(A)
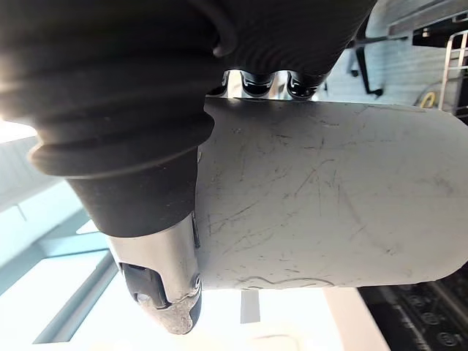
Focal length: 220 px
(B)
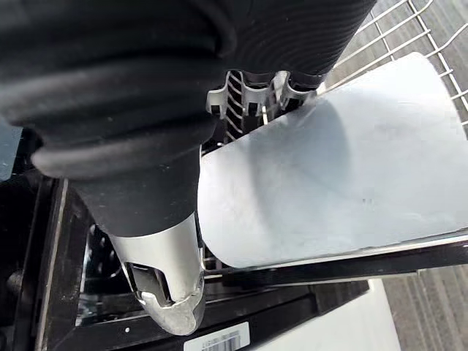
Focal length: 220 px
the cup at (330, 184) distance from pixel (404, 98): 1.7 in
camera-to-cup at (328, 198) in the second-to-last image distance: 3.0 in
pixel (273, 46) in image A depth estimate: 2.6 in
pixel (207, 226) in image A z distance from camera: 3.0 in
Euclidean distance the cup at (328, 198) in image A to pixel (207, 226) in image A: 1.7 in
